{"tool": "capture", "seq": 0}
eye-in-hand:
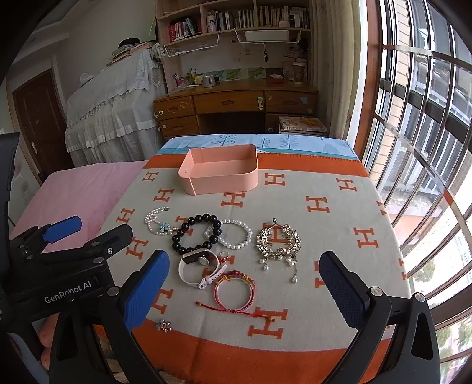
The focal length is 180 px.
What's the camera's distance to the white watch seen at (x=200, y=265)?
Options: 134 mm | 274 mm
274 mm

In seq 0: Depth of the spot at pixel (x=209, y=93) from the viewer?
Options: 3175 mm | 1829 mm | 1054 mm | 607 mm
1054 mm

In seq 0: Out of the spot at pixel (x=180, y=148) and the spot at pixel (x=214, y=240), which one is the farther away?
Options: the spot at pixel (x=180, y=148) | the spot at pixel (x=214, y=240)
the spot at pixel (x=180, y=148)

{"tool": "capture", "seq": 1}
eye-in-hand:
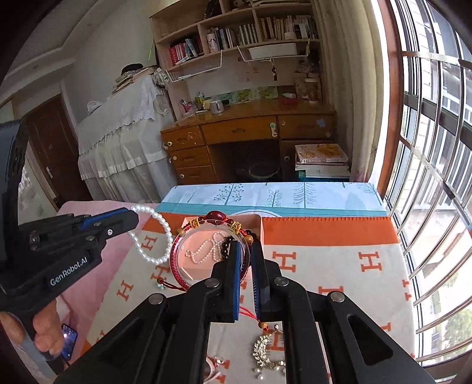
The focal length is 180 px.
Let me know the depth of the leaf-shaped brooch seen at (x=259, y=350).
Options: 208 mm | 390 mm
208 mm

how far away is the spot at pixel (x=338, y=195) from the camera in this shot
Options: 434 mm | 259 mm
434 mm

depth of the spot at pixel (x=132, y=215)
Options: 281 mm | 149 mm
149 mm

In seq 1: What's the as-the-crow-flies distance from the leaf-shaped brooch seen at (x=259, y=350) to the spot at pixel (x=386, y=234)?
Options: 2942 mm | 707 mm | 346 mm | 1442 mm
346 mm

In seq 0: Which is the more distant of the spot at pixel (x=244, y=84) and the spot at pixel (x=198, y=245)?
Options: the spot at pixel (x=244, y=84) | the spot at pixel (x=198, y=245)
the spot at pixel (x=244, y=84)

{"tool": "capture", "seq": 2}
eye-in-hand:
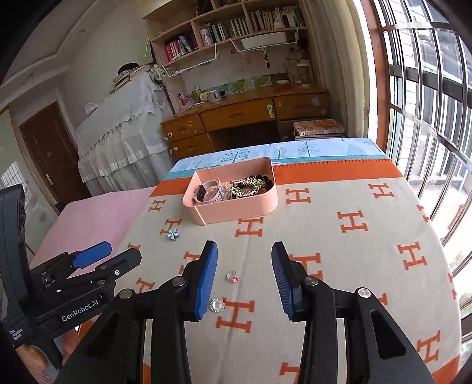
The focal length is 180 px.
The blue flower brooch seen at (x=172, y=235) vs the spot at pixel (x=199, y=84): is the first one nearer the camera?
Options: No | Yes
Yes

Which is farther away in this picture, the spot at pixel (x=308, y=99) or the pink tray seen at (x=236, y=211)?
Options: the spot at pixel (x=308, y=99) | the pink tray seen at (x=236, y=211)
the spot at pixel (x=308, y=99)

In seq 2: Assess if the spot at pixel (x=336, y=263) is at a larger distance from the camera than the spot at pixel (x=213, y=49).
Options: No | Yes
No

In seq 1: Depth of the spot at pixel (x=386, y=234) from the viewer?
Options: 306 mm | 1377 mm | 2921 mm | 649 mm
306 mm

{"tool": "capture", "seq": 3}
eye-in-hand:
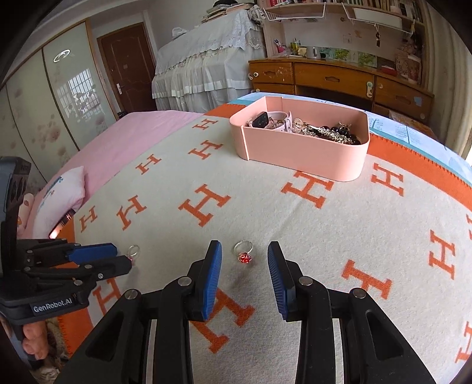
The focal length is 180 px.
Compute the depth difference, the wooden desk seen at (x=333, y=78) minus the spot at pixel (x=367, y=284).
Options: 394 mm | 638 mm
638 mm

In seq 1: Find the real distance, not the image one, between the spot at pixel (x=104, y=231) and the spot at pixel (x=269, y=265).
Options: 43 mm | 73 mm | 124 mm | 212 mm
124 mm

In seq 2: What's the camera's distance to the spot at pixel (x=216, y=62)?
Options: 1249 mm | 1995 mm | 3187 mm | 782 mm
1249 mm

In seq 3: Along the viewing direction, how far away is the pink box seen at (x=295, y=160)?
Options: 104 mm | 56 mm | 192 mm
192 mm

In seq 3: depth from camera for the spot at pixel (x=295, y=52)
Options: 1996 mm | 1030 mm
1030 mm

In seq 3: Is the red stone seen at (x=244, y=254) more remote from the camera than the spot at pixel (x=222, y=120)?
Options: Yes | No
No

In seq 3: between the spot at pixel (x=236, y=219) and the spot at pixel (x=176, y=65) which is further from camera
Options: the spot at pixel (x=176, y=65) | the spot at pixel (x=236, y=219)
the spot at pixel (x=176, y=65)

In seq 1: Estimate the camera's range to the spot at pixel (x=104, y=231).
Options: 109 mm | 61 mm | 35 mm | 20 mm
109 mm

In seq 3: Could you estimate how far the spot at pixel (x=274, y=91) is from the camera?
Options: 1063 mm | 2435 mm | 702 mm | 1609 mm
1063 mm

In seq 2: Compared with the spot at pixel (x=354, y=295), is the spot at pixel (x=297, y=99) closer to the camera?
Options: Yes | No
No

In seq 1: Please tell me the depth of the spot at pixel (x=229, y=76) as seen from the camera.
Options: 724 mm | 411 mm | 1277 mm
1277 mm

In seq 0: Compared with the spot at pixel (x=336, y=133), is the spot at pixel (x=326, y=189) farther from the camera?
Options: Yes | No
No

